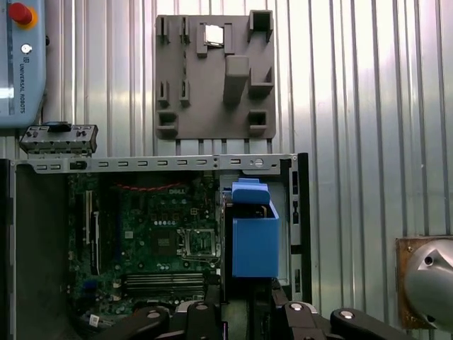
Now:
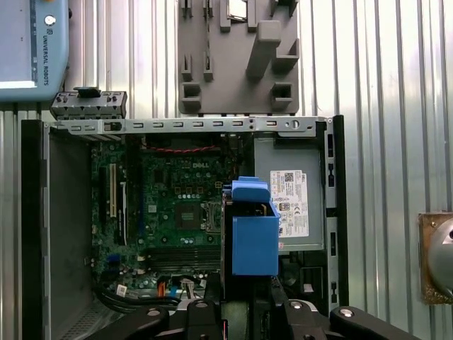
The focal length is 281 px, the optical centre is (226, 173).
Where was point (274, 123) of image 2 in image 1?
[238, 161]
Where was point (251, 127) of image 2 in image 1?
[215, 165]
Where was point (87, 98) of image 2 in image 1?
[57, 132]
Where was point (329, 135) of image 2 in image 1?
[294, 172]
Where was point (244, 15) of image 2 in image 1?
[221, 41]
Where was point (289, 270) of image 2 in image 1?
hidden
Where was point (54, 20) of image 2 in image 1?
[30, 48]
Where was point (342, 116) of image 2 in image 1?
[306, 153]
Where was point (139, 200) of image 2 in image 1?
[114, 227]
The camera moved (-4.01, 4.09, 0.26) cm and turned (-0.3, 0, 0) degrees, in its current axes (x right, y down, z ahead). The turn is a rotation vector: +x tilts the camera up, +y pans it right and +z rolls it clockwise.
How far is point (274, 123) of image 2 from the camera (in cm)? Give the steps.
In image 1: (238, 161)
Lens distortion: small
Corrected for the turn = (238, 161) rotated by (0.3, 0, 0) degrees = (238, 160)
Disparity in y = 160 - 123 = 37 px
Pixels from centre = 160 - 173 = -13 px
Depth = (focal length * move down - pixels from centre * move ahead) / disparity = (281 * 4.09 - (-13) * 0.26) / 37 = (1149.29 - (-3.38)) / 37 = 1152.67 / 37 = 31.2 cm
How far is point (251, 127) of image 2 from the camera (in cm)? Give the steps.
In image 1: (215, 165)
Lens distortion: small
Corrected for the turn = (215, 165) rotated by (0.3, 0, 0) degrees = (215, 164)
Disparity in y = 164 - 127 = 37 px
Pixels from centre = 164 - 173 = -9 px
Depth = (focal length * move down - pixels from centre * move ahead) / disparity = (281 * 4.09 - (-9) * 0.26) / 37 = (1149.29 - (-2.34)) / 37 = 1151.63 / 37 = 31.1 cm
